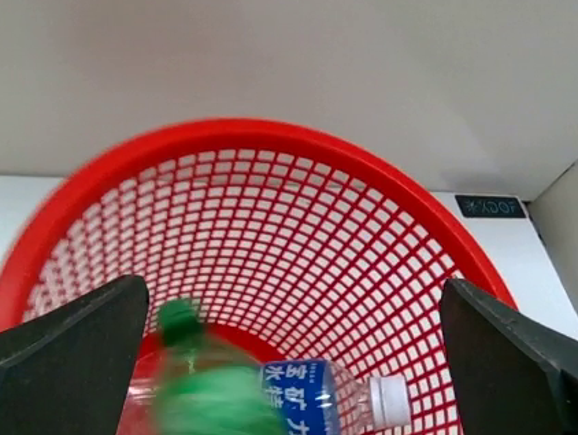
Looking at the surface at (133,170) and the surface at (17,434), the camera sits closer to the surface at (17,434).
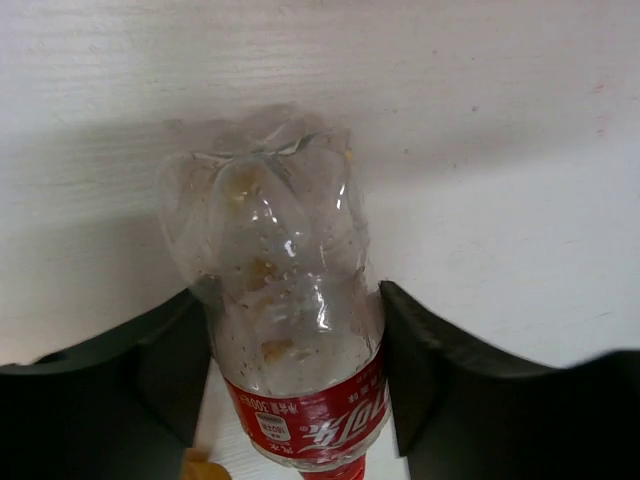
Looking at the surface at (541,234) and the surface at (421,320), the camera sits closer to the surface at (421,320).
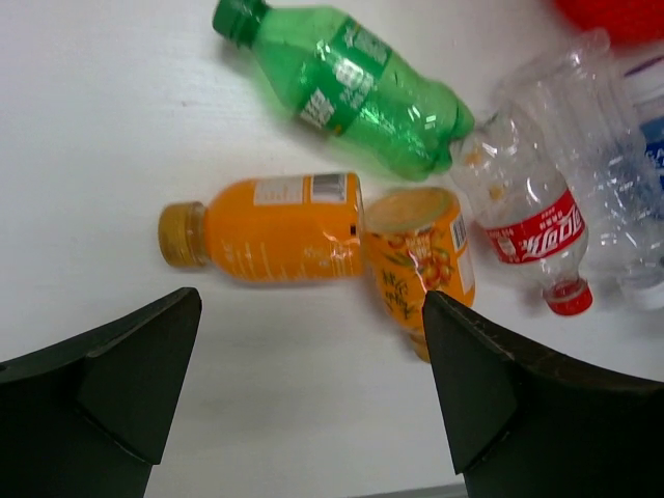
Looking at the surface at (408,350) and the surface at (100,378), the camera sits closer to the surface at (100,378).
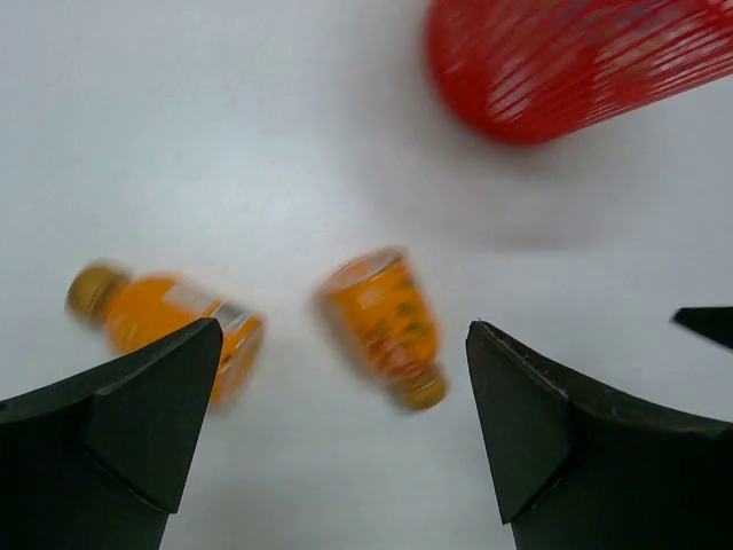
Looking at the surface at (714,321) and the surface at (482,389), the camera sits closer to the surface at (482,389).
